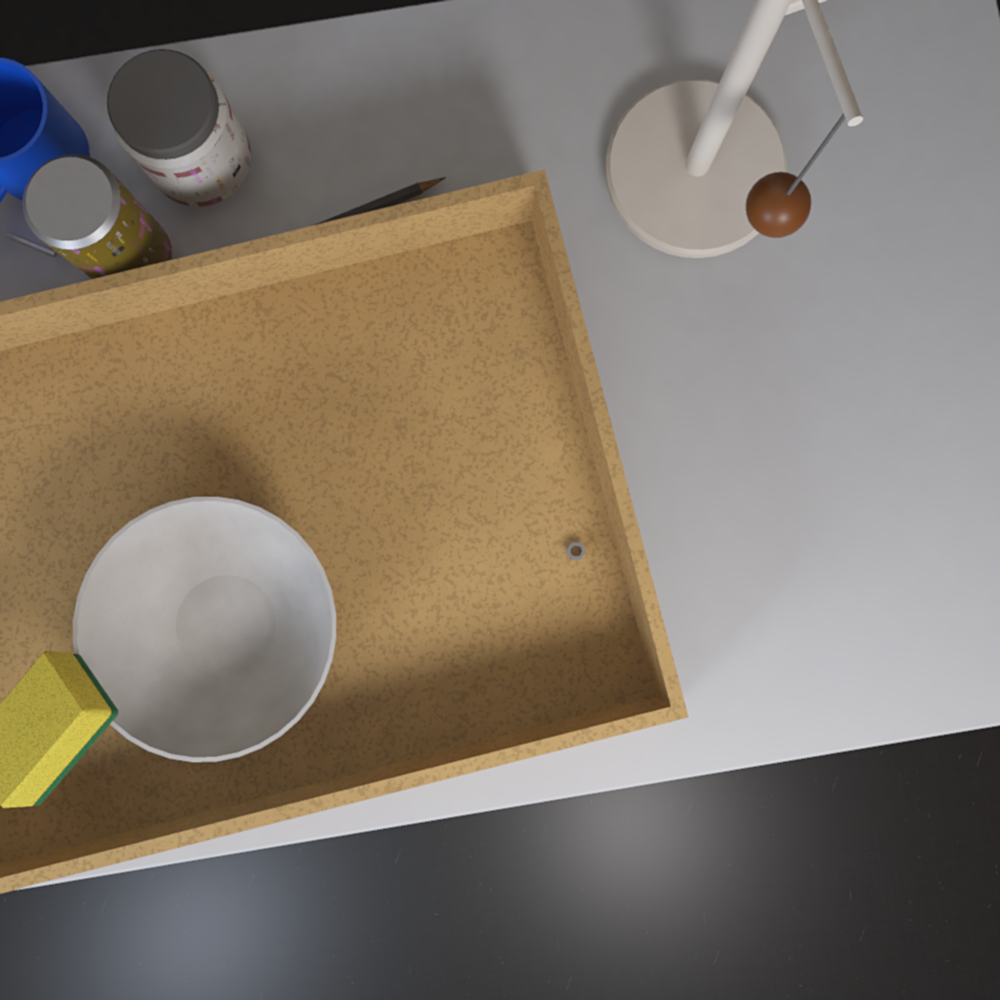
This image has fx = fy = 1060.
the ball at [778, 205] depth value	64.3 cm.
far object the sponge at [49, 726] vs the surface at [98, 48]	The surface at [98, 48].
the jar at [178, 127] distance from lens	73.9 cm.
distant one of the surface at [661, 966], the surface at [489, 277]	The surface at [661, 966].
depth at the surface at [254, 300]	82.9 cm.
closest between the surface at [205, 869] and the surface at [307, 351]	The surface at [307, 351].
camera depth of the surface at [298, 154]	84.2 cm.
